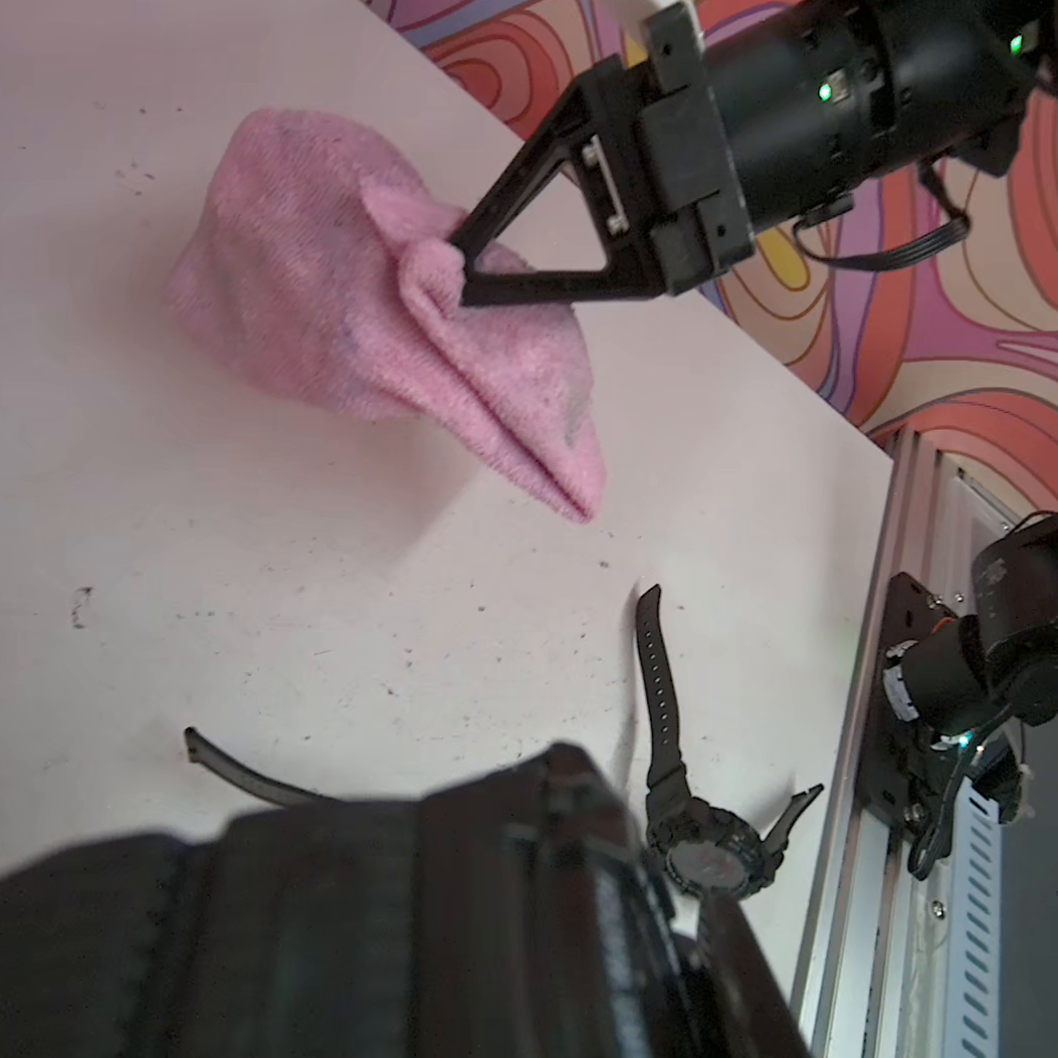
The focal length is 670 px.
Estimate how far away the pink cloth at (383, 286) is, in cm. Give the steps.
Actual span ≈ 16.0 cm
Edges: (203, 210), (592, 375)
Span in the image = √((592 - 203)² + (375 - 210)²) = 423 px
Distance = focal length · actual span / span in the image = 670 · 16.0 / 423 = 25.3 cm
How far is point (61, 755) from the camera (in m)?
0.237
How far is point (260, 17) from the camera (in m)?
0.496
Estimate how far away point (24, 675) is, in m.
0.243
